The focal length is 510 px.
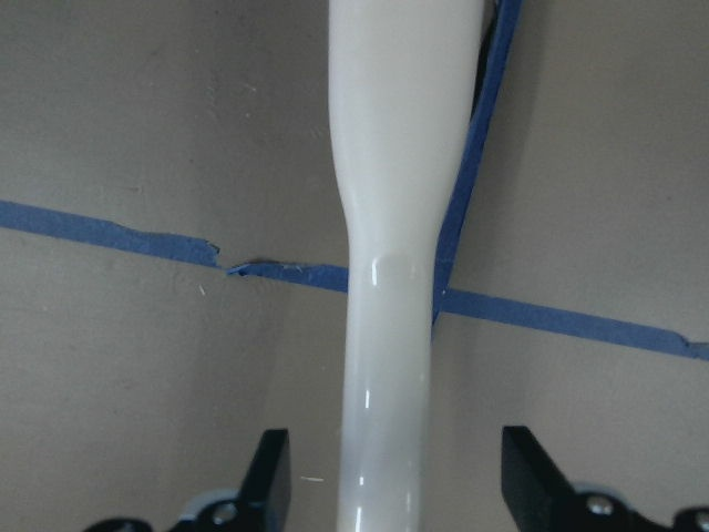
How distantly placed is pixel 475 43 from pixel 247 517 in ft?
0.401

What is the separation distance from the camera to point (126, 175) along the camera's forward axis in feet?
0.601

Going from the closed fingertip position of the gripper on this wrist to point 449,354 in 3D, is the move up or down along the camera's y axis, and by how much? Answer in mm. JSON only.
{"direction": "up", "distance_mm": 23}

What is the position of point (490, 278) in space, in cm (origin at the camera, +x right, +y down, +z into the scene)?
(5.0, 0.6, 19.8)

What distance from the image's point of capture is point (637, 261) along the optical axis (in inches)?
7.79

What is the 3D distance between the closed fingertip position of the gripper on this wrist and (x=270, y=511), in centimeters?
4.9

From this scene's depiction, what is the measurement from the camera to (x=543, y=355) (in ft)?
0.679

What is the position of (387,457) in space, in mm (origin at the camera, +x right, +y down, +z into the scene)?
(7, 50, 132)

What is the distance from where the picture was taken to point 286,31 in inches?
6.80

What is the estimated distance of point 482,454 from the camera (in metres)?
0.218

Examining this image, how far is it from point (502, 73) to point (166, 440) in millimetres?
193

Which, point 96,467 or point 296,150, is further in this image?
point 96,467

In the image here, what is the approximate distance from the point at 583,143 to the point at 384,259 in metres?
0.100

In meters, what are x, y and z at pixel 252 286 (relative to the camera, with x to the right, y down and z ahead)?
(-0.042, 0.009, 0.195)

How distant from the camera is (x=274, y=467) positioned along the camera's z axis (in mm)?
129

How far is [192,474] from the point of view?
0.216 meters

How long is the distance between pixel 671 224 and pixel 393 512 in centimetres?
14.9

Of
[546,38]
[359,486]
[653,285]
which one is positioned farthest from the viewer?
[653,285]

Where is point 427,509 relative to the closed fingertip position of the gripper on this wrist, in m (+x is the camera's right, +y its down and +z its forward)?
(0.018, 0.048, 0.065)

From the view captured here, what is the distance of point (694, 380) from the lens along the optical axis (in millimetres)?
212

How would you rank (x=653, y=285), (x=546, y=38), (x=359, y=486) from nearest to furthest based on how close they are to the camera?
(x=359, y=486) < (x=546, y=38) < (x=653, y=285)

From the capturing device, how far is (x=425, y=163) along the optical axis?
129 millimetres

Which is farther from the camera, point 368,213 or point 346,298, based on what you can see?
point 346,298

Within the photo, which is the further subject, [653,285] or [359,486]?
[653,285]

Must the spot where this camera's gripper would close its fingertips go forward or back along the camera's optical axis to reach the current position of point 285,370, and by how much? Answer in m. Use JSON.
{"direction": "forward", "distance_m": 0.045}

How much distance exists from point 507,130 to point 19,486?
245 millimetres

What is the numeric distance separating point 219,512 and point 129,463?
13.2 cm
